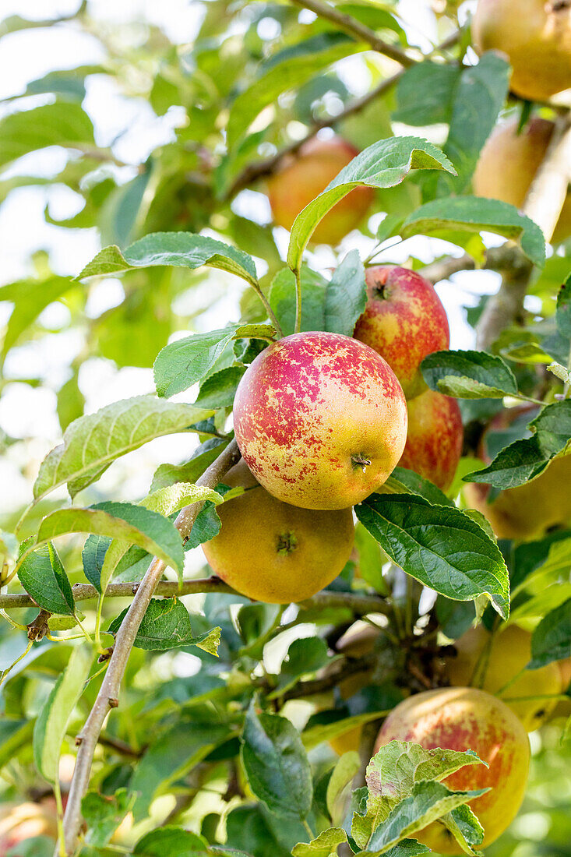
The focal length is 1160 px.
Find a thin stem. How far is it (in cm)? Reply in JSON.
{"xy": [297, 301], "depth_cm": 51.7}
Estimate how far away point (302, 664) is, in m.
0.668
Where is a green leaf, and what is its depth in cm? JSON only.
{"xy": [171, 255], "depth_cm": 50.3}
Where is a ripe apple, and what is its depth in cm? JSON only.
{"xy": [320, 420], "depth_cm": 46.7}
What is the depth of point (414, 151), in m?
0.457
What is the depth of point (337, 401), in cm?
46.9
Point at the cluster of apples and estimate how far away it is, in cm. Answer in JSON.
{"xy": [332, 439], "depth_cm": 46.6}
